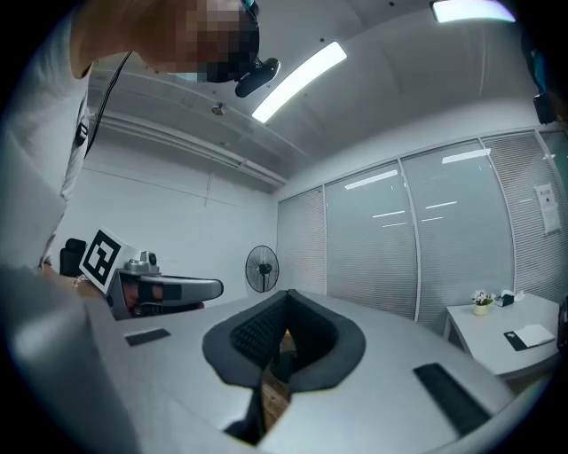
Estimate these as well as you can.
Operator: Find how much deeper point (264, 261) is than point (355, 295) in this image. [centimetres] Round it.
Robot: 90
Operator: Guess how far point (402, 239) is from the lens. [centimetres] Round it.
Robot: 113
Operator: Of point (374, 135) and point (202, 135), which one is farther from the camera?
Robot: point (202, 135)
Operator: What's farther from the viewpoint: point (370, 146) or point (297, 273)?
Robot: point (297, 273)
Operator: Now find how far point (355, 295) is from point (202, 135). [centimetres] Round it.
Robot: 338
Operator: Calculate the distance from point (374, 135) to point (370, 146). [centimetres] Round it.
Robot: 21
Operator: What's the spatial distance between point (297, 273) and point (264, 261)? [centimetres] Round it.
Robot: 62
